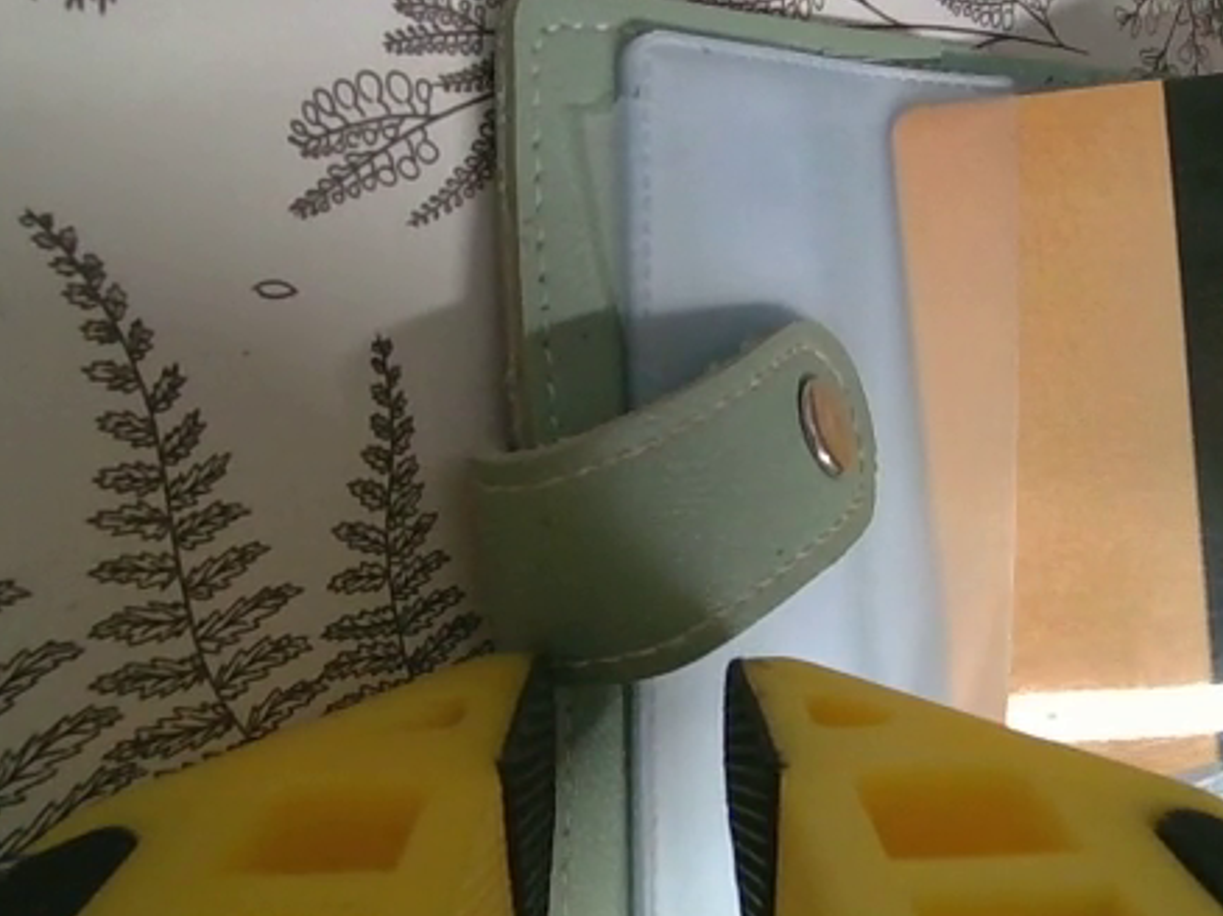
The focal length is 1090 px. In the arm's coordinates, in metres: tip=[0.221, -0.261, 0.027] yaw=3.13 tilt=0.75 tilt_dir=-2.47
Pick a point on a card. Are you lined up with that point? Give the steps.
Card: pixel (1065, 420)
Spot straight below the gripper: (647, 704)
Gap right in the picture ≈ 0.061 m
Gap up in the picture ≈ 0.020 m
Picture right, in the arm's axes = (cos(yaw), sin(yaw)) = (cos(3.13), sin(3.13)) = (-1.000, 0.012)
Picture up, in the arm's axes = (-sin(yaw), cos(yaw)) = (-0.012, -1.000)
Move = gap right * picture right + gap up * picture up = 0.061 * (-1.000, 0.012) + 0.020 * (-0.012, -1.000) = (-0.061, -0.019) m
Goal = tip + move = (0.221, -0.261) + (-0.061, -0.019) = (0.160, -0.280) m
Distance to move = sqrt((-0.061)^2 + (-0.019)^2) = 0.064 m
Lined up (within 0.02 m)? 0.064 >= 0.02, so no
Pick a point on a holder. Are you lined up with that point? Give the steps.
Holder: pixel (557, 194)
Spot straight below the gripper: (647, 704)
Gap right in the picture ≈ -0.003 m
Gap up in the picture ≈ 0.045 m
Picture right, in the arm's axes = (cos(yaw), sin(yaw)) = (cos(3.13), sin(3.13)) = (-1.000, 0.012)
Picture up, in the arm's axes = (-sin(yaw), cos(yaw)) = (-0.012, -1.000)
Move = gap right * picture right + gap up * picture up = -0.003 * (-1.000, 0.012) + 0.045 * (-0.012, -1.000) = (0.002, -0.045) m
Goal = tip + move = (0.221, -0.261) + (0.002, -0.045) = (0.223, -0.306) m
Distance to move = sqrt(0.002^2 + (-0.045)^2) = 0.045 m
Lined up (within 0.02 m)? 0.045 >= 0.02, so no
